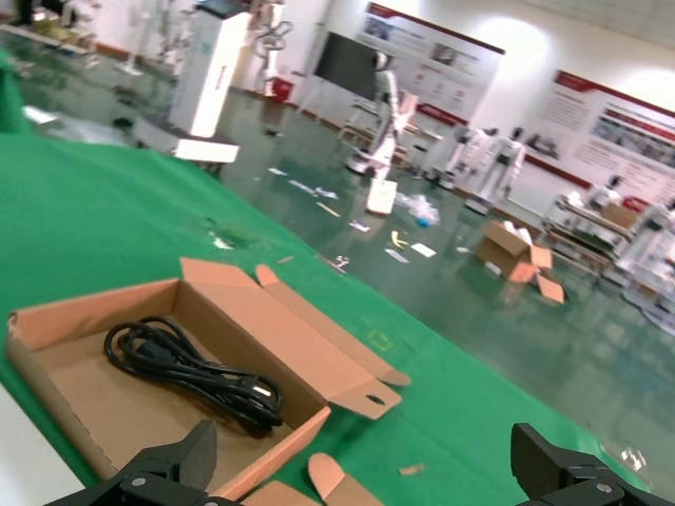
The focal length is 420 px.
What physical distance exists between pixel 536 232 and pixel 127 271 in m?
6.414

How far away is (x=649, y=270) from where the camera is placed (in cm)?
560.1

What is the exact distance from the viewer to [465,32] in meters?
5.905

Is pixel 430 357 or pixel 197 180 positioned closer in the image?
pixel 430 357

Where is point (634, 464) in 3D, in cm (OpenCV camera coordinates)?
(47.1, 33.3, 65.3)

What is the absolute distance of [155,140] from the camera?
113.99 inches

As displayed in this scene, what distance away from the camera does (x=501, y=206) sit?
620.1 centimetres

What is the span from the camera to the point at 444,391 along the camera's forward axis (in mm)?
624

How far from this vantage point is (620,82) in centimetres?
538.7

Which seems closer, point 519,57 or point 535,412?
point 535,412

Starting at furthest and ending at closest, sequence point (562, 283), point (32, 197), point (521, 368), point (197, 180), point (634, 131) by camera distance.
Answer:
point (634, 131)
point (562, 283)
point (521, 368)
point (197, 180)
point (32, 197)

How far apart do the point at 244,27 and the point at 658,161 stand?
5.534 metres

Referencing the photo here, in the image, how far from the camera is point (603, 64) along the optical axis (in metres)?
5.406

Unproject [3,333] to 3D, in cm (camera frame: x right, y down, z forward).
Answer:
(-32.0, 7.4, 38.8)

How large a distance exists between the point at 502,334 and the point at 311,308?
108.79 inches

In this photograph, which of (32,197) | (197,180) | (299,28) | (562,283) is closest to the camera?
(32,197)

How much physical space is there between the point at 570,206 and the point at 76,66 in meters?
6.560

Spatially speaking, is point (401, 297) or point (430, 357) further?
point (401, 297)

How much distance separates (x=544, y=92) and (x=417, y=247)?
11.372 feet

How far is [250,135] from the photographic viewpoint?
17.554 feet

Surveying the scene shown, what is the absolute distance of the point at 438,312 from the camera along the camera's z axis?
293.7 centimetres

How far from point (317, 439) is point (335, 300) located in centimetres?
31.9

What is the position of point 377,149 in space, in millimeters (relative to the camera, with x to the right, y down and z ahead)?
(514, -1472, 5706)
